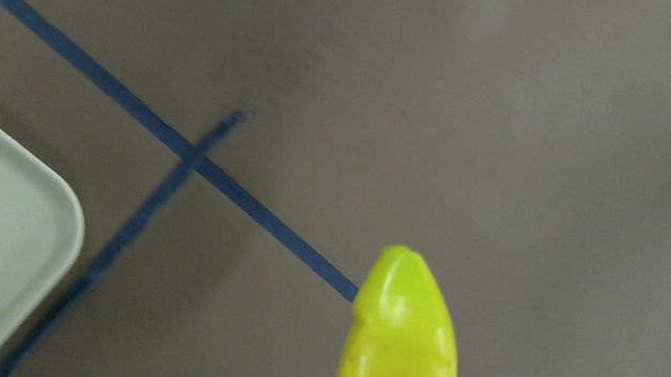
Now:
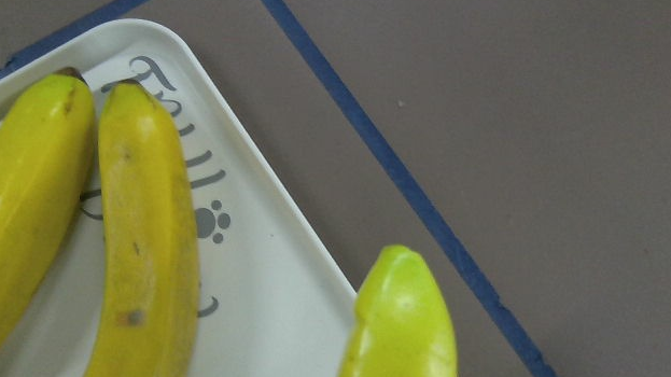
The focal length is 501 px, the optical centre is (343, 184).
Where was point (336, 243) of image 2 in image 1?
out of view
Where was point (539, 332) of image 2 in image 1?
out of view
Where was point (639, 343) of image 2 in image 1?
out of view
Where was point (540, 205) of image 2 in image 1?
out of view
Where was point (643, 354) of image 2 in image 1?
out of view
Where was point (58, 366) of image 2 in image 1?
out of view
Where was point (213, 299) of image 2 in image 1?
out of view
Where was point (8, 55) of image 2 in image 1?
out of view
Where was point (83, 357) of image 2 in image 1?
out of view
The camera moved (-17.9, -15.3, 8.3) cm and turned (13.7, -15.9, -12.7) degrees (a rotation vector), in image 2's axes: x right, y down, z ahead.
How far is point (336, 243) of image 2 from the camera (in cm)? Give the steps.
Match in image 1: out of view, so can't triangulate
Estimated depth ~ 24.5 cm
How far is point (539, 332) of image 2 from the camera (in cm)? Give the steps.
Match in image 1: out of view, so can't triangulate
Estimated depth ~ 24.1 cm
